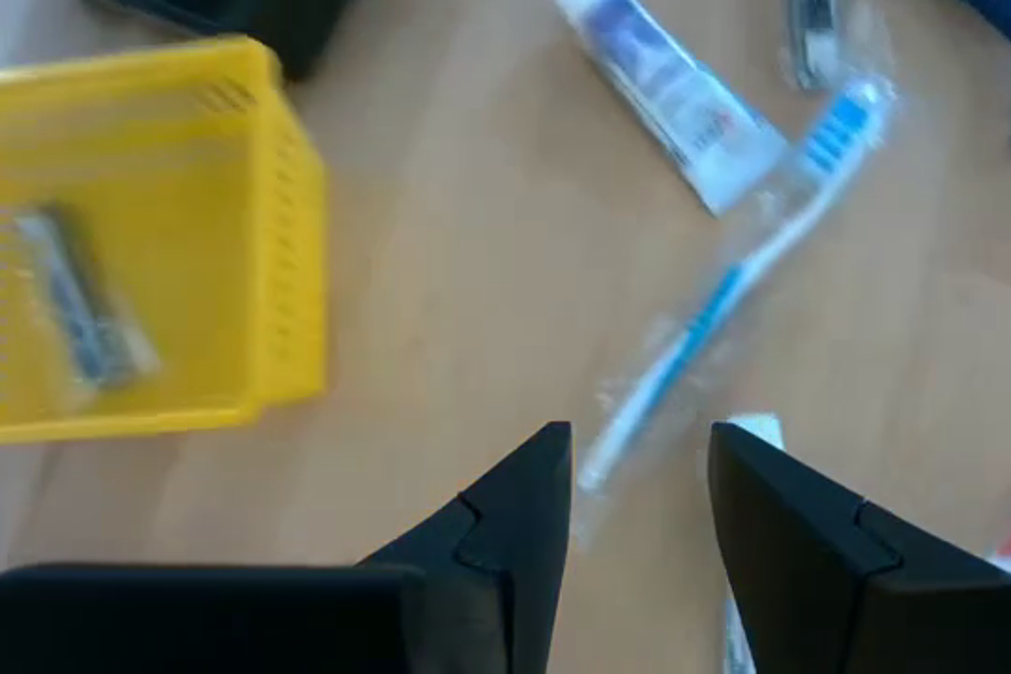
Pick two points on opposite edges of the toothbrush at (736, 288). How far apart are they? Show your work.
True size ≈ 17.3 cm
Edges: (595, 491), (883, 80)
Size in the image = sqrt((883 - 595)^2 + (491 - 80)^2) = 502 px
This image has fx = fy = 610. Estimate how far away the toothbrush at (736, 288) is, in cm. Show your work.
Depth = focal length * true size / size in the image = 610 * 17.3 / 502 = 21.0 cm
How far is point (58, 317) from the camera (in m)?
0.223
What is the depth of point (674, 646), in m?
0.189
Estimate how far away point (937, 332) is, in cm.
19.5
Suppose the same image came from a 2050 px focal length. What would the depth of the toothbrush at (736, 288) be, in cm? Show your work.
Depth = focal length * true size / size in the image = 2050 * 17.3 / 502 = 70.6 cm
